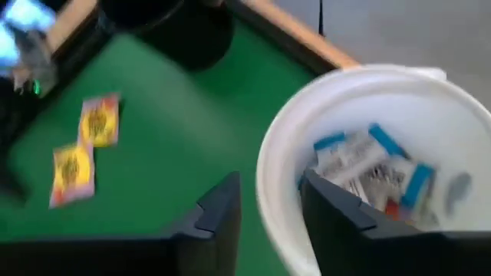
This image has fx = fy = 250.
If we only count the gripper's forward direction, how far is the yellow Sour Patch packet at (74, 156) from the fingertips?
(1) 262mm
(2) 182mm
(3) 87mm
(4) 126mm
(1)

Align with the yellow Sour Patch packet at (74, 156): left or right?
(1) right
(2) left
(2)

